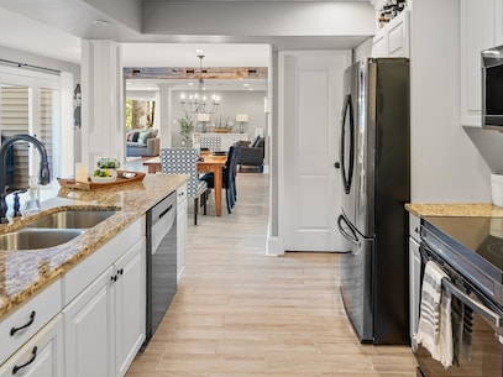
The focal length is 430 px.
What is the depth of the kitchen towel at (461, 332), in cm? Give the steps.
Edges: (457, 298), (459, 365)
Actual size ≈ 26.1 cm
Size in pixels = sqrt((459 - 457)^2 + (365 - 298)^2) = 67 px
Depth = focal length * actual size / size in pixels = 430 * 26.1 / 67 = 167.5 cm
